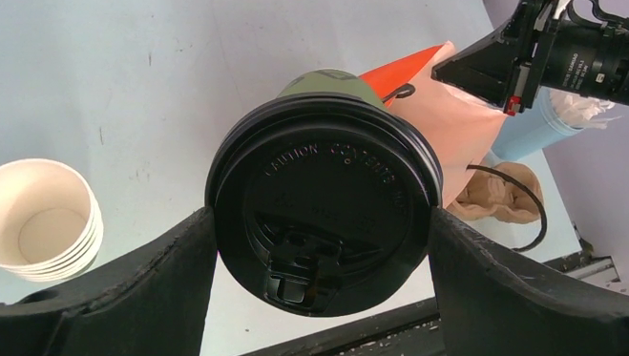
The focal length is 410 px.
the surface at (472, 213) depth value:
67 cm.
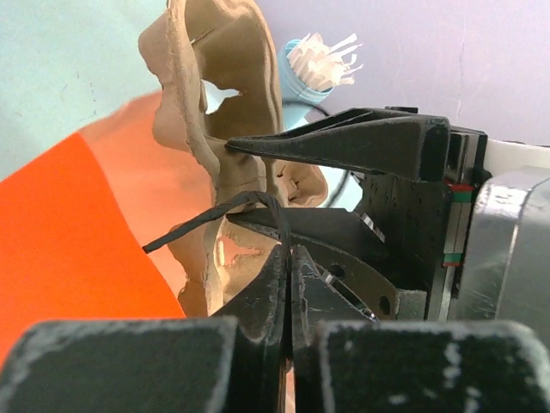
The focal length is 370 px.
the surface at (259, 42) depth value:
22 cm.
